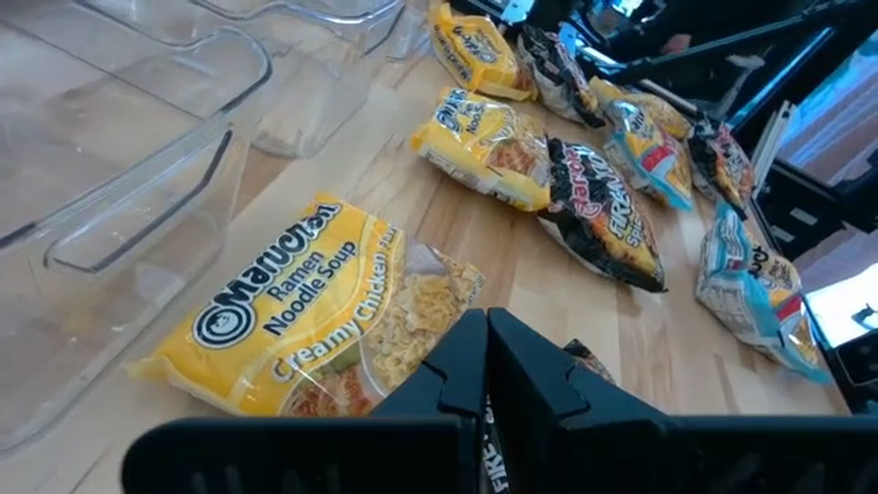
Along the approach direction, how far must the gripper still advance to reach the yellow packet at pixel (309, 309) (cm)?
8.1 cm ahead.
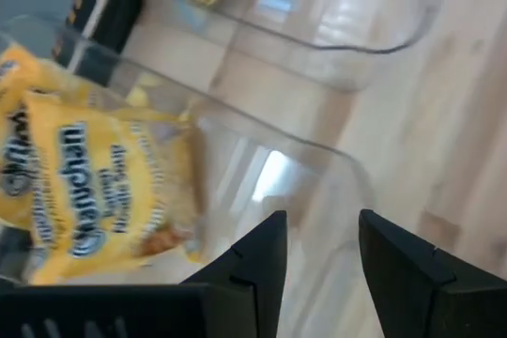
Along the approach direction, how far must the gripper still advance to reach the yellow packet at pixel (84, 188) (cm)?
8.4 cm ahead.
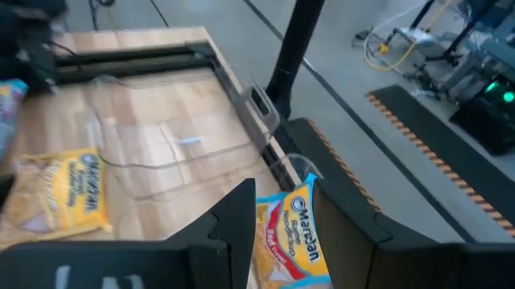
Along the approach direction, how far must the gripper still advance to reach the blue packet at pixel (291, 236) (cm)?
17.7 cm ahead.
